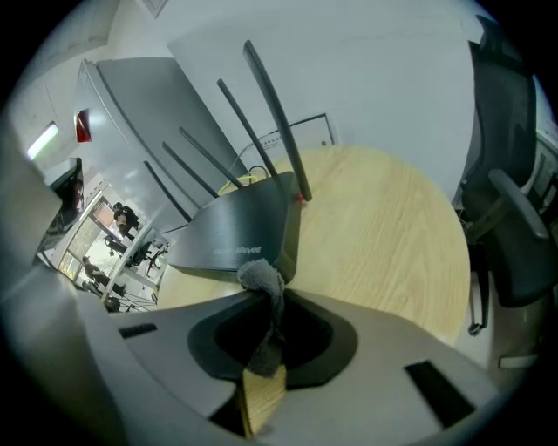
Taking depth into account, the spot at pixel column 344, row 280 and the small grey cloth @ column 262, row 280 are eight centimetres apart.
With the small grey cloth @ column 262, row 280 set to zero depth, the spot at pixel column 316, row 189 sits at thirteen centimetres.
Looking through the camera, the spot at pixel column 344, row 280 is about eleven centimetres away.
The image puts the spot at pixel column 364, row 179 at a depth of nineteen centimetres.
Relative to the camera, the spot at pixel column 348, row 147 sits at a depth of twenty-nine centimetres.
